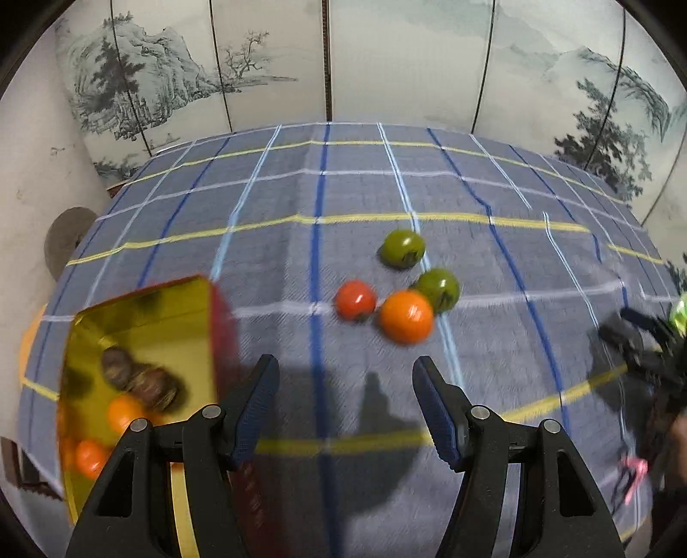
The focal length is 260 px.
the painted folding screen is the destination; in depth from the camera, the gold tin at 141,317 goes farther
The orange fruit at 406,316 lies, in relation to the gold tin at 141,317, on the right side of it in the image.
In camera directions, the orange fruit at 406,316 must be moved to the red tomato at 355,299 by 3 cm left, 1 cm up and 2 cm forward.
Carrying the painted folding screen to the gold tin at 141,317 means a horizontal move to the left in the frame.
